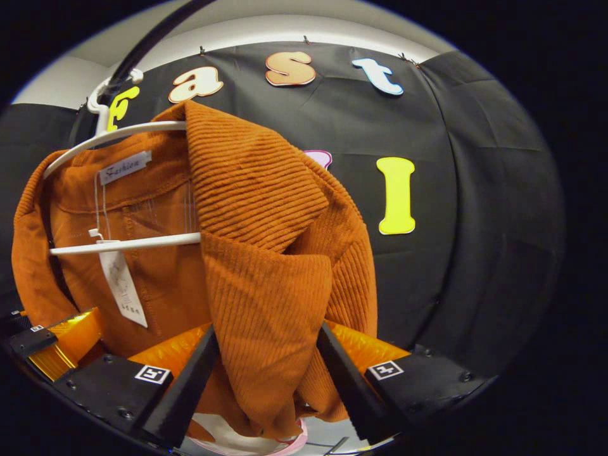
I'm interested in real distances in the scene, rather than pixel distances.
Kindly provide the distance between point (315, 108) and point (393, 103).
Answer:
Around 13.7 inches
I'd like the distance from the camera to point (268, 92).
Answer:
Around 22.3 inches
What is the Euclidean distance between point (282, 83) and point (337, 98)?
Answer:
Around 8.4 inches
How far back from the lens is point (315, 108)?
Answer:
Around 23.2 inches
Compute the depth of point (337, 98) in camera coordinates.
Answer:
Around 23.3 inches
